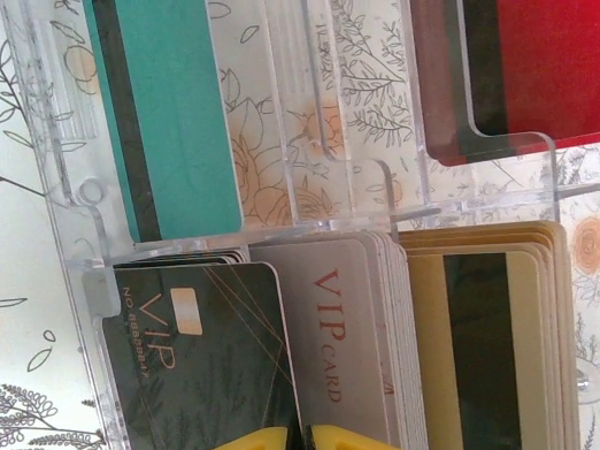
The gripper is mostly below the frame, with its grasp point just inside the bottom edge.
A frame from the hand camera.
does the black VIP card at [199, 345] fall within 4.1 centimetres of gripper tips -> Yep
